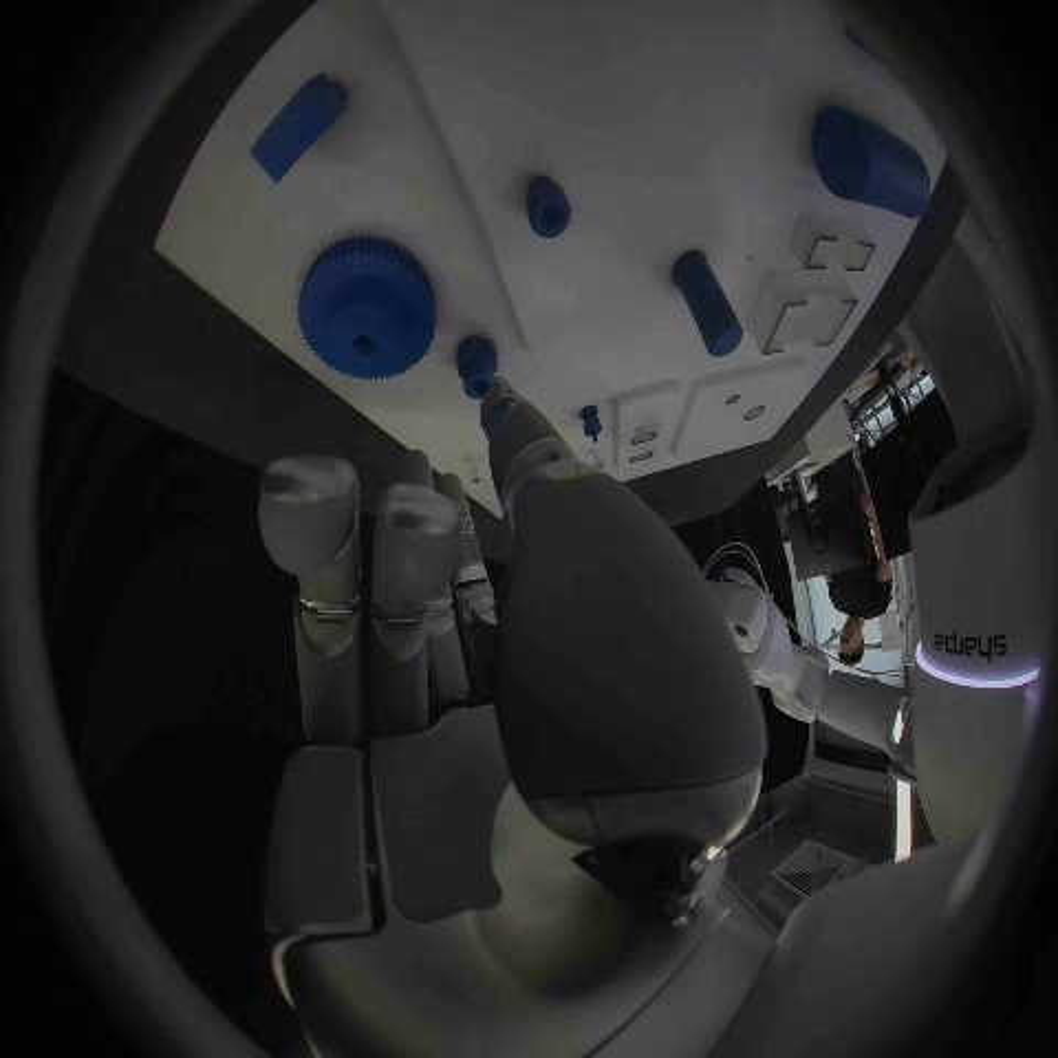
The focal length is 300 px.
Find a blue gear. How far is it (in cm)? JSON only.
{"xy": [369, 305], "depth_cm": 9.2}
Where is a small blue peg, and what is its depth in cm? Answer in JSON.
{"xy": [477, 360], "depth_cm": 13.9}
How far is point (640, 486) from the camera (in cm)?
38.6
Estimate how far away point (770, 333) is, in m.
0.12
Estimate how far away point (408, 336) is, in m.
0.12
